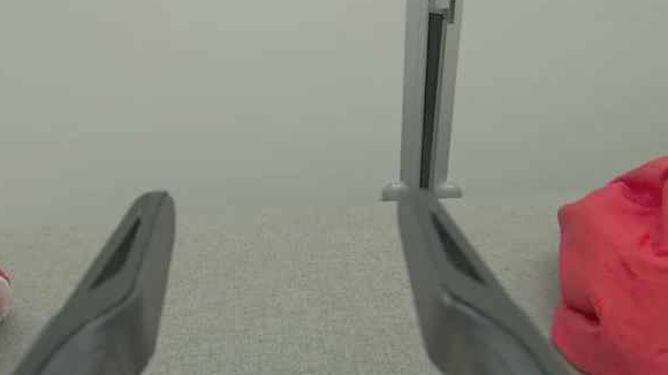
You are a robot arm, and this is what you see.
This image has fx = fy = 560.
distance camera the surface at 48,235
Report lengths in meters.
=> 0.452 meters from the camera.
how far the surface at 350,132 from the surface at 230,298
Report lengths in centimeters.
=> Roughly 47.1 centimeters in a straight line.
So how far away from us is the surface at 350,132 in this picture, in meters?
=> Approximately 0.795 meters.
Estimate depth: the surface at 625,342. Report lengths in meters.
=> I'd say 0.269 meters.
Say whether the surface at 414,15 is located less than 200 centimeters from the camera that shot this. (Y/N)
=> Y.
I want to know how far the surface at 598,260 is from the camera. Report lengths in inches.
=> It's 11.7 inches away.
